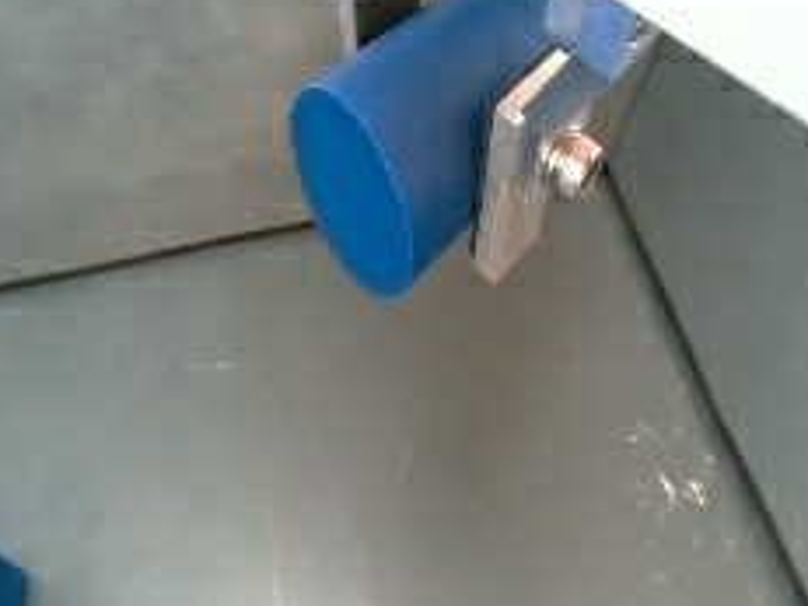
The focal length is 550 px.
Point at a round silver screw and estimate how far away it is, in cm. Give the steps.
Location: (571, 162)
Edge pixels: (543, 162), (599, 162)
Apparent span = 599 - 543 = 56 px
True span ≈ 1.1 cm
Distance from the camera = focal length · true span / apparent span = 550 · 1.1 / 56 = 10.8 cm
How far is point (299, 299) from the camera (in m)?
0.343
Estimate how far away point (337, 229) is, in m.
0.140
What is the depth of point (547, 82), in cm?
11.2
